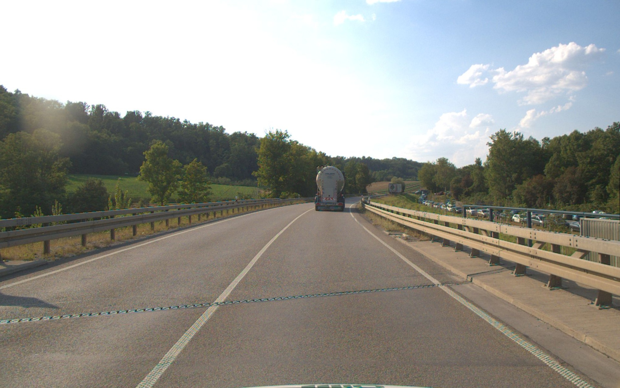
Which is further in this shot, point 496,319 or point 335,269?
point 335,269

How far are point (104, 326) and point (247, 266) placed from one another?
5162 millimetres

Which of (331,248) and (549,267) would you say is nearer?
(549,267)

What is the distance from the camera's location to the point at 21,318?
643cm

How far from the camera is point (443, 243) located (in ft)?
48.6

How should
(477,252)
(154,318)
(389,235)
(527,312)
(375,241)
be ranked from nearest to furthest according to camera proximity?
1. (154,318)
2. (527,312)
3. (477,252)
4. (375,241)
5. (389,235)

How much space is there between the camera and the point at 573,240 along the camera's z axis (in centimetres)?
742

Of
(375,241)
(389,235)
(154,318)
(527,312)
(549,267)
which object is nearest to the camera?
(154,318)

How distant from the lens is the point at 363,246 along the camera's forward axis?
51.2 ft

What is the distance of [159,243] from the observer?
15.6 metres

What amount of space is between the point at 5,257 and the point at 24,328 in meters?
6.02

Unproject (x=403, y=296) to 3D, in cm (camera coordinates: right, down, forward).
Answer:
(138, 157, 814)

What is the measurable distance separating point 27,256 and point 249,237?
7387 mm

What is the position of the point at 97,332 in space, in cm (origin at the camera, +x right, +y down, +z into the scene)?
(-242, 150, 580)

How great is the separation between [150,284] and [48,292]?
157 cm

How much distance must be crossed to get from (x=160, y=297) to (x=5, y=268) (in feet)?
14.1

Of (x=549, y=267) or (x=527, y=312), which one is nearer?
(x=527, y=312)

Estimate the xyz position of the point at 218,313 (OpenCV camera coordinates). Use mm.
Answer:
(-1253, 1522, 6787)

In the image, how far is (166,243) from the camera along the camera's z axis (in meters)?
15.8

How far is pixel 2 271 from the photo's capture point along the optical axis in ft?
31.9

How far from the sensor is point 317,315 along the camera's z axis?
681 centimetres

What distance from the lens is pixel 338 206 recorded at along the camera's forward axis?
45021 mm

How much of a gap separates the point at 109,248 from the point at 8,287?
5766mm
